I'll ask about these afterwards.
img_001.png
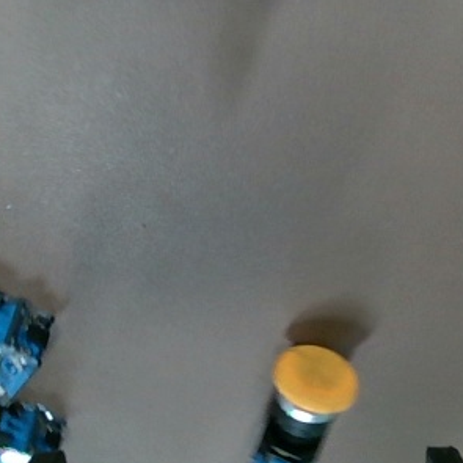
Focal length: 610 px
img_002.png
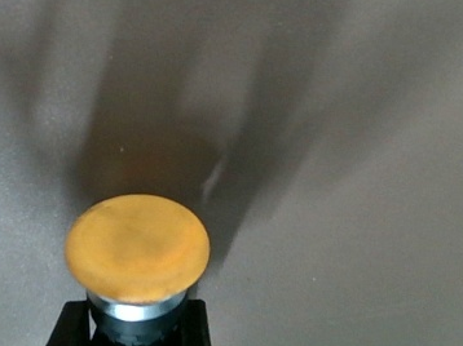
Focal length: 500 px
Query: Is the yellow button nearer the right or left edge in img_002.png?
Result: left
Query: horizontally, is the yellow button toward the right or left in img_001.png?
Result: right
